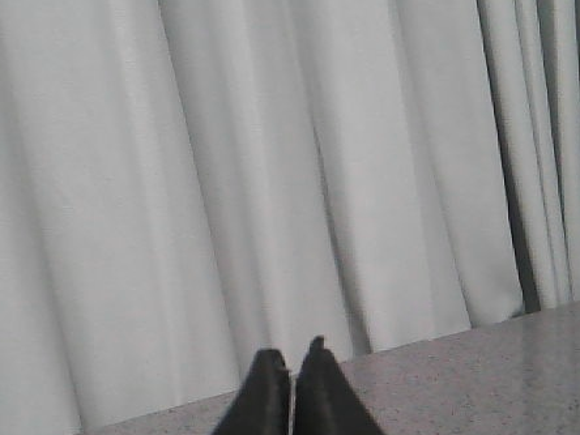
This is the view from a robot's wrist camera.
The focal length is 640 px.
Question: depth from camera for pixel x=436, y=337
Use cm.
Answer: approximately 74.7 centimeters

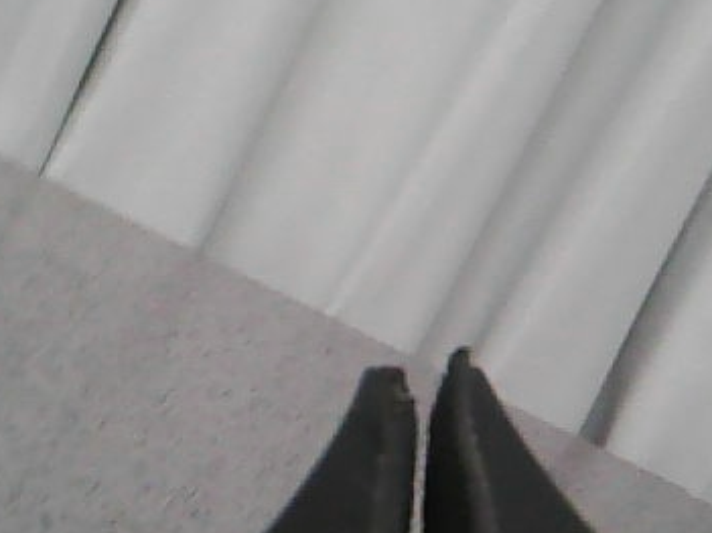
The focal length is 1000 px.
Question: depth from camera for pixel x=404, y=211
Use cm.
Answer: approximately 63.4 centimeters

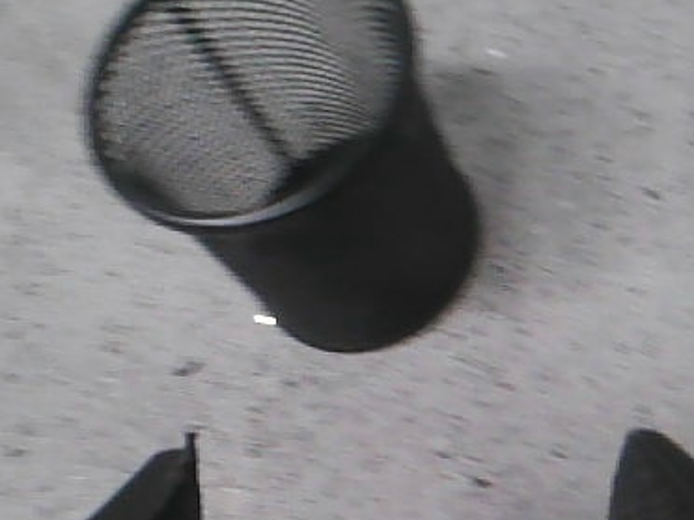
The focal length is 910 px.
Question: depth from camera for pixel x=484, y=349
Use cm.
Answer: approximately 28.0 centimeters

